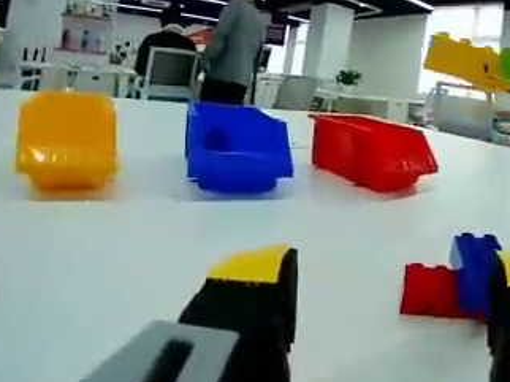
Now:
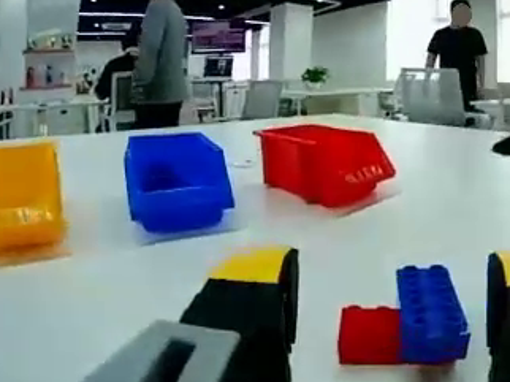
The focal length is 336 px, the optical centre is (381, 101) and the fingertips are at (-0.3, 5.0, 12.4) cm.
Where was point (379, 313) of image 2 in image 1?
[437, 271]
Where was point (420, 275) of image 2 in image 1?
[475, 241]
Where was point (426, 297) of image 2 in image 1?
[481, 260]
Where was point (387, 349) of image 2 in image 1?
[443, 303]
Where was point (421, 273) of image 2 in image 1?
[476, 240]
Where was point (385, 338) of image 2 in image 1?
[442, 293]
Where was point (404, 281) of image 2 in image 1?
[463, 244]
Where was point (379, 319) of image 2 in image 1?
[437, 276]
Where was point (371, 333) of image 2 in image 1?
[430, 288]
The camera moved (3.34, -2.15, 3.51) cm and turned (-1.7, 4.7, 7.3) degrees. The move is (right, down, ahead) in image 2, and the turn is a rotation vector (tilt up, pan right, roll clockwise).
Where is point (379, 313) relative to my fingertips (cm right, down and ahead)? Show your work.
Match in image 1: (437, 271)
Lens distortion: too large to triangulate
Depth by eye ≈ 16.4 cm
Right of the camera ≈ -0.1 cm
Down from the camera ≈ 12.0 cm
Offset = (right, down, depth) - fingertips = (-0.1, 12.0, 16.4) - (-0.3, 5.0, 12.4) = (0.2, 7.0, 4.0) cm
Would closing now pinch that exact spot? no
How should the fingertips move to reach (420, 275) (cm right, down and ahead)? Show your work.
Match in image 1: (475, 241)
Lens distortion: too large to triangulate
Depth by eye ≈ 17.7 cm
Right of the camera ≈ 2.3 cm
Down from the camera ≈ 10.1 cm
Offset = (right, down, depth) - fingertips = (2.3, 10.1, 17.7) - (-0.3, 5.0, 12.4) = (2.6, 5.1, 5.3) cm
Would closing now pinch that exact spot? no
